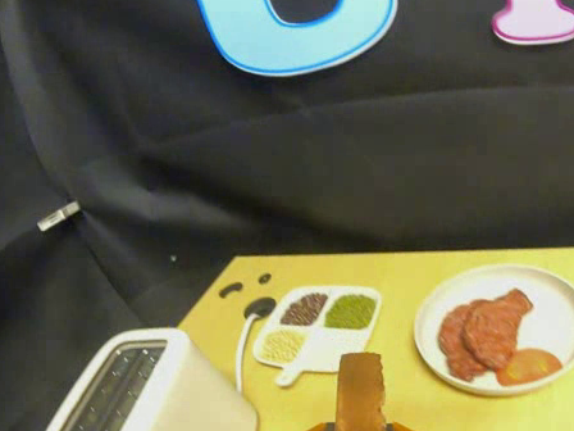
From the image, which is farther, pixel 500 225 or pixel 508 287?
pixel 500 225

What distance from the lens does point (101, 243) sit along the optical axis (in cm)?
92.0

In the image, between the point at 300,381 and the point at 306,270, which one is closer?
the point at 300,381

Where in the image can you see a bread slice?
(360,427)

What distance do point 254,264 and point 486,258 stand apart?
1.371 feet

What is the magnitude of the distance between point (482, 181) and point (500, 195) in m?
0.037

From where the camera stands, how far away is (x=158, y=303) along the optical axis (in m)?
0.972

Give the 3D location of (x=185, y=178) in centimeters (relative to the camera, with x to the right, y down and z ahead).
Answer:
(-20.0, -8.4, 80.5)

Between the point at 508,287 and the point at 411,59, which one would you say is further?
the point at 411,59

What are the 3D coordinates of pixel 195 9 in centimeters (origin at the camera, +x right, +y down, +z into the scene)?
(-16.1, -37.7, 58.8)

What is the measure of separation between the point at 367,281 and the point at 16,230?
72.3 cm

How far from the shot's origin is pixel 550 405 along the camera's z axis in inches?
11.88

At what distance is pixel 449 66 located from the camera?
0.489 m

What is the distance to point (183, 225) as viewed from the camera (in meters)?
0.884

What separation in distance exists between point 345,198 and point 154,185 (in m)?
0.416

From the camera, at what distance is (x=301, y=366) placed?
0.463m

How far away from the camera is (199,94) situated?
2.231 ft

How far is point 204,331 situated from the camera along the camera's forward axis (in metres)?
0.631
